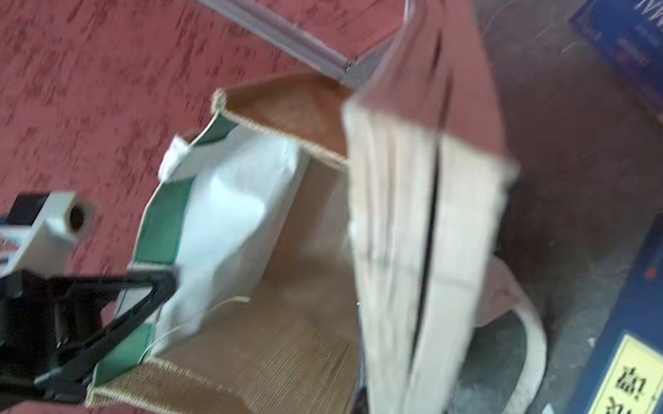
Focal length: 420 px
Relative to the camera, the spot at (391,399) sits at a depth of 8 centimetres.
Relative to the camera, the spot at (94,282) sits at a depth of 34 centimetres.
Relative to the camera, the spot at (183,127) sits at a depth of 76 centimetres.
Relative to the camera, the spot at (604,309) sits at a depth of 29 centimetres.
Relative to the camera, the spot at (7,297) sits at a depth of 30 centimetres.
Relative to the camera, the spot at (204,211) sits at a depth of 34 centimetres.
